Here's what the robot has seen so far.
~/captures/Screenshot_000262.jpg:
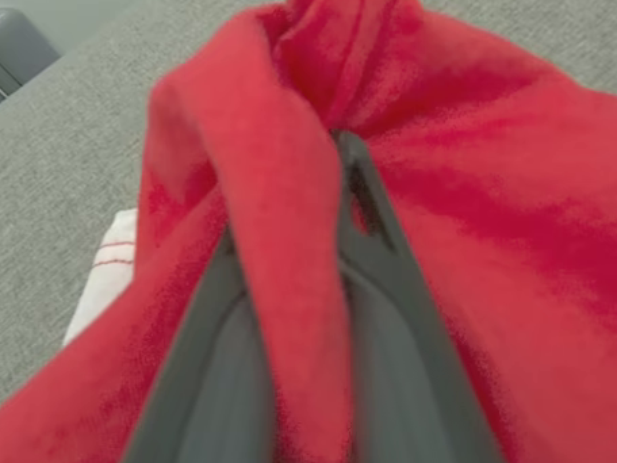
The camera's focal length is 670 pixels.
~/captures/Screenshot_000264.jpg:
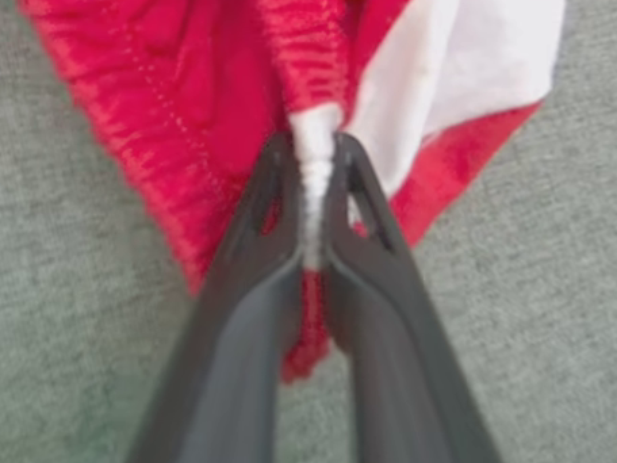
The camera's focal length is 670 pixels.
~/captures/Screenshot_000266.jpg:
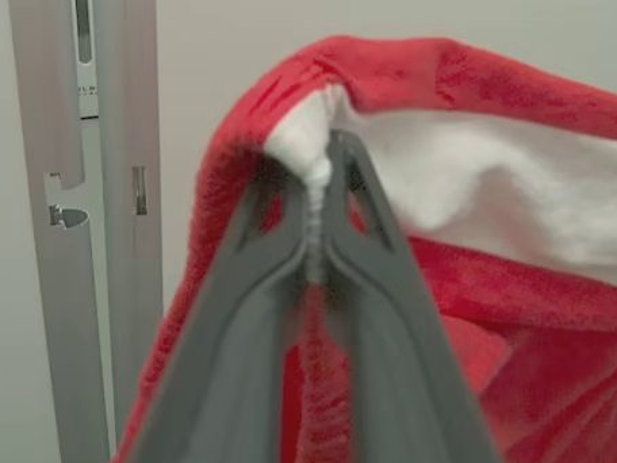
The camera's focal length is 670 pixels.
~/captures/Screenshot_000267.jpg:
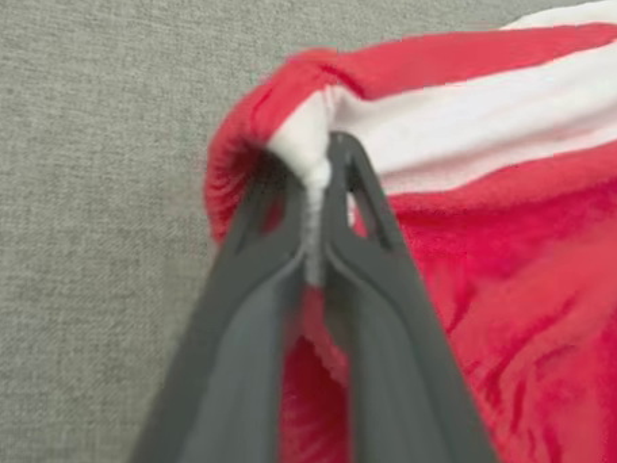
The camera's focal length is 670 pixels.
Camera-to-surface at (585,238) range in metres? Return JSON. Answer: {"answer_m": 0.202}
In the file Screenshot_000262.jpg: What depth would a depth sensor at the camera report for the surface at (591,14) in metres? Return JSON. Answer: {"answer_m": 0.180}
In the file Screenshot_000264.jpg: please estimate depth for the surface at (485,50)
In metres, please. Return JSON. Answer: {"answer_m": 0.112}
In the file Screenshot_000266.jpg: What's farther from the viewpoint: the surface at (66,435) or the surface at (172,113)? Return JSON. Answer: {"answer": "surface at (66,435)"}
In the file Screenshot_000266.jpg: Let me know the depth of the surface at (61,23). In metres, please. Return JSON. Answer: {"answer_m": 0.361}
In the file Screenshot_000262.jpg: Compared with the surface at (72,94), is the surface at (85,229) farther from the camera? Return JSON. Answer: {"answer": false}
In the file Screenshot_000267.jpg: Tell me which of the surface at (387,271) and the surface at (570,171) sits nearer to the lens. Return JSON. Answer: {"answer": "surface at (387,271)"}
